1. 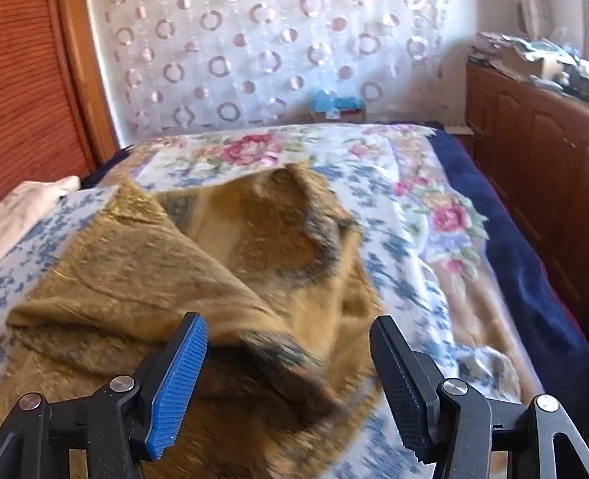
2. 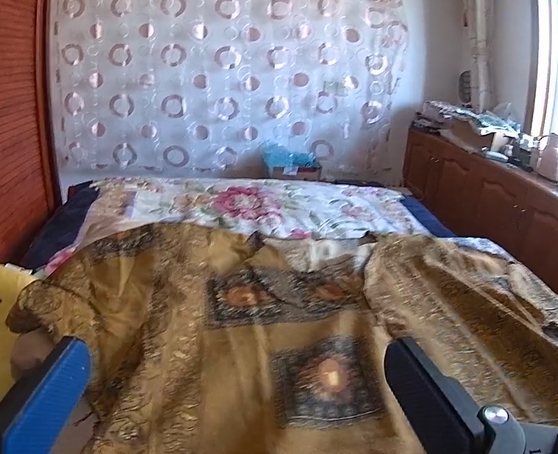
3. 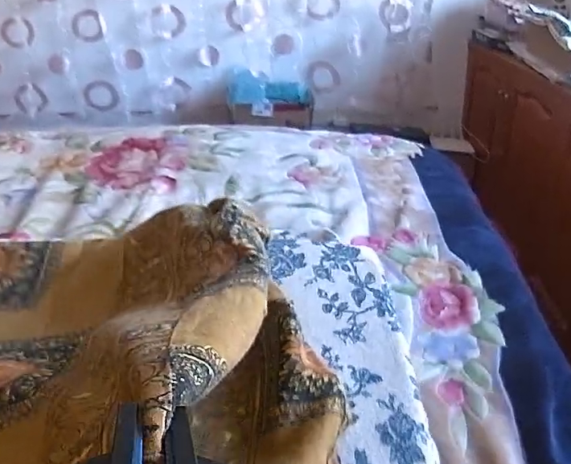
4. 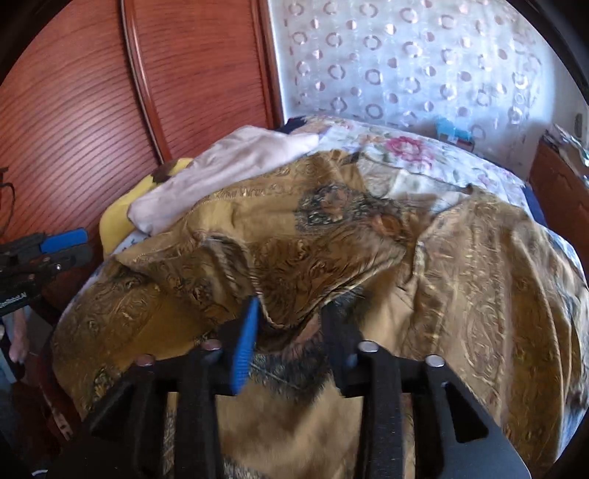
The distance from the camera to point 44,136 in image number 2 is 104 cm.
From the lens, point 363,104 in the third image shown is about 205 cm away.
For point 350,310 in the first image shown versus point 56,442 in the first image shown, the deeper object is point 350,310 in the first image shown.
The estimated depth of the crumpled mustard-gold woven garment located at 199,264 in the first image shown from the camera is 24 cm.
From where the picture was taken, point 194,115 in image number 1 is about 212 cm away.
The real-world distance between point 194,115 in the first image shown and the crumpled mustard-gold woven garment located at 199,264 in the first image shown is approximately 216 cm.
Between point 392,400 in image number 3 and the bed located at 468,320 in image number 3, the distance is 54 cm.
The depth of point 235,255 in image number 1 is 30 cm.
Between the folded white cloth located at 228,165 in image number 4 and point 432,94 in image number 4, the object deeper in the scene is point 432,94 in image number 4.
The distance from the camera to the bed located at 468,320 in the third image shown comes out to 74 cm.
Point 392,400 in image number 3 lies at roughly 26 cm from the camera.
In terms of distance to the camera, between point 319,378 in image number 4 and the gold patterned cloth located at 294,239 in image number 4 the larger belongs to the gold patterned cloth located at 294,239 in image number 4.
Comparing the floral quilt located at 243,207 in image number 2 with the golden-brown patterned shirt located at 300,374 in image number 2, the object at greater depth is the floral quilt.
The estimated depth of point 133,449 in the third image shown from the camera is 9 cm.
